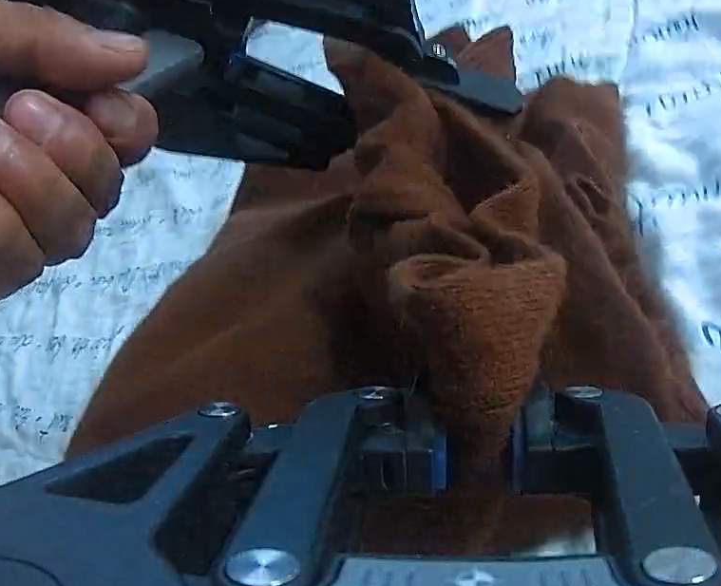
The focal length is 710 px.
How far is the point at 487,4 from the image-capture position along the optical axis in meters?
0.48

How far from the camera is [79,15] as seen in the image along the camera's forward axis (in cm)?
21.4

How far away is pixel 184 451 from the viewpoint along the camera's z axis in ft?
0.27

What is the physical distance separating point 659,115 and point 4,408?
0.47 meters

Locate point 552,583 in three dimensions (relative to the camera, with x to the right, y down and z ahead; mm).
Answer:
(16, 26, 58)

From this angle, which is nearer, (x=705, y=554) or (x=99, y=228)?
(x=705, y=554)

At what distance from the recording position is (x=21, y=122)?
182mm

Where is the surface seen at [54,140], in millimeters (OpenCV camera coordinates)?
(-87, -40, 184)

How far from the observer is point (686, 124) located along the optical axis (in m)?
0.24

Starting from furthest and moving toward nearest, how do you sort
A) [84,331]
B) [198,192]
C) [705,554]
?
[198,192]
[84,331]
[705,554]

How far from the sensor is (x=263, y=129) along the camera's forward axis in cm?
27.8

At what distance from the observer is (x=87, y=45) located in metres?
0.19

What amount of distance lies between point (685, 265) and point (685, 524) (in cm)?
14.2

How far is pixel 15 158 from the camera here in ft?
0.58

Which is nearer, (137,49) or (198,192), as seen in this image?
(137,49)

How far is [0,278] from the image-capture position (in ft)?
0.62

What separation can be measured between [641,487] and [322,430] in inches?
1.59

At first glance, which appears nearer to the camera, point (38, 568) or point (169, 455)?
point (38, 568)

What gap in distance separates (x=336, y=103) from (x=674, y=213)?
0.14m

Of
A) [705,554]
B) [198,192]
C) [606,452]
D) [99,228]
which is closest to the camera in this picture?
[705,554]

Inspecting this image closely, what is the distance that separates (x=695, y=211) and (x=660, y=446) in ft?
0.47

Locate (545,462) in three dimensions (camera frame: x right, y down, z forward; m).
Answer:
(0.025, 0.024, 0.095)

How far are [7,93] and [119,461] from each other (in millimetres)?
151
